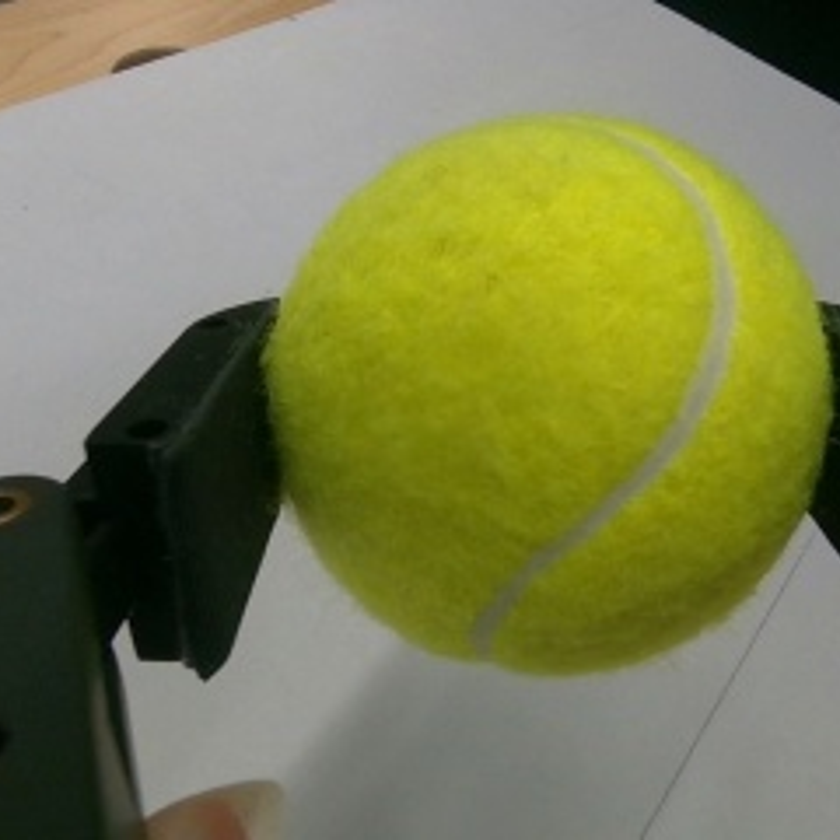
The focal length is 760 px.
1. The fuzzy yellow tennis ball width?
Roughly 6.5 cm.
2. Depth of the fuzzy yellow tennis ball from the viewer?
Roughly 7.5 cm.
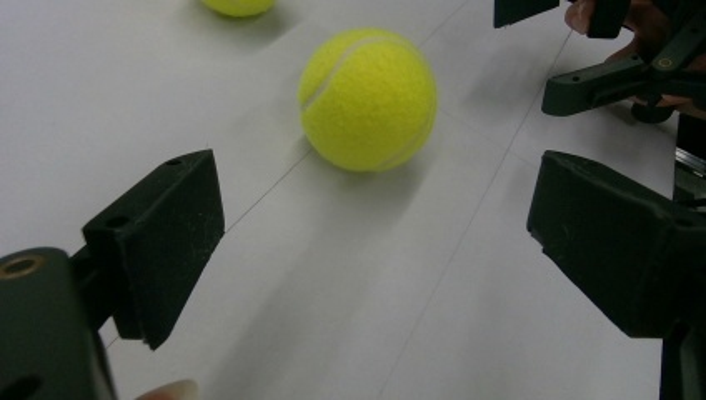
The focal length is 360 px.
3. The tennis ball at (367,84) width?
Roughly 6.1 cm.
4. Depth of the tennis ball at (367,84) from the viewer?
Roughly 14.5 cm.
